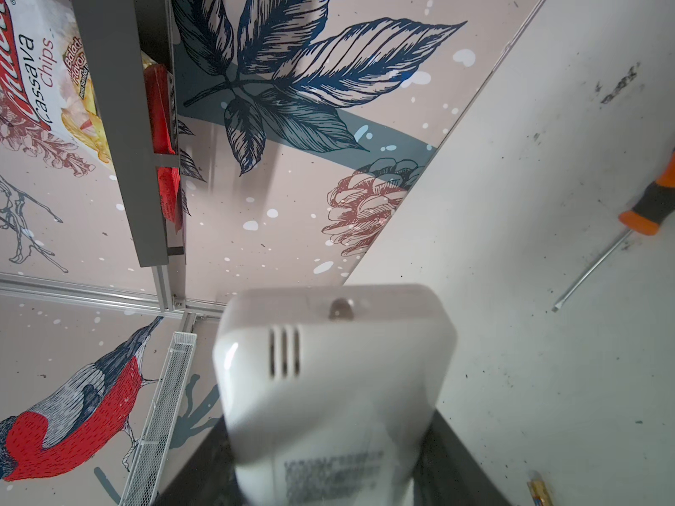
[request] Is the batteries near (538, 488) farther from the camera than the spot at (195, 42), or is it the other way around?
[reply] The spot at (195, 42)
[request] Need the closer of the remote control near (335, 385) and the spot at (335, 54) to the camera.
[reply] The remote control near (335, 385)
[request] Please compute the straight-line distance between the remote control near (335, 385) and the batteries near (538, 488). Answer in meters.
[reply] About 0.251m
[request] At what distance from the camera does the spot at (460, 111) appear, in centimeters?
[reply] About 41.0cm
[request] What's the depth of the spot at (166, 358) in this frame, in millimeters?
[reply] About 676mm
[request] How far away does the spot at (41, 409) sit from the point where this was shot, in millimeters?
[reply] About 602mm
